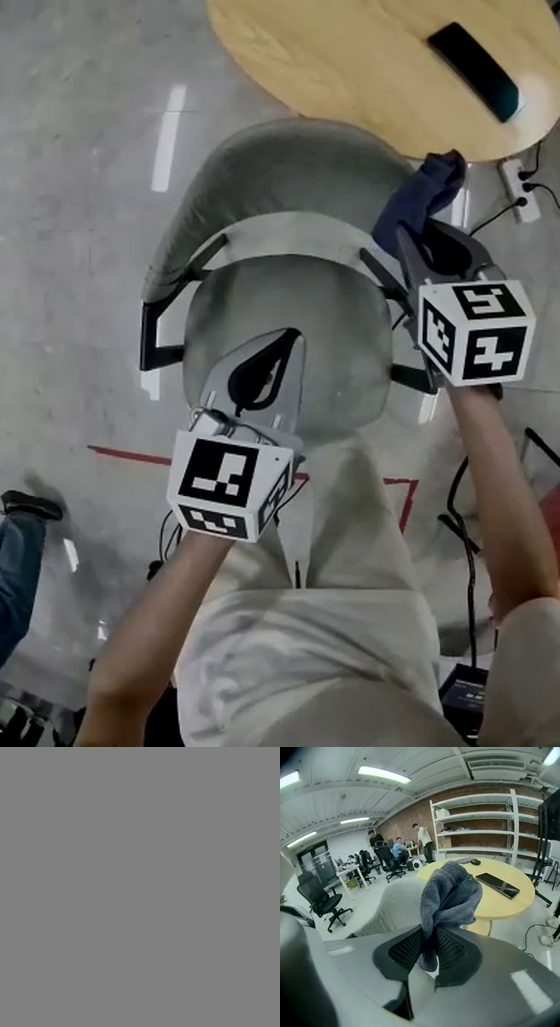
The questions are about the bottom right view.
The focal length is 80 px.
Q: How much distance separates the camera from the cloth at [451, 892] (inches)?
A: 3.9in
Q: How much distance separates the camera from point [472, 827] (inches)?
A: 69.4in
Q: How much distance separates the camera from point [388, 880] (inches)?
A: 93.4in
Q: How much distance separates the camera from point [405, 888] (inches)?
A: 9.0in
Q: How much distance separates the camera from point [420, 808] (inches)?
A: 94.4in
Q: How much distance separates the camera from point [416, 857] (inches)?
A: 144.0in
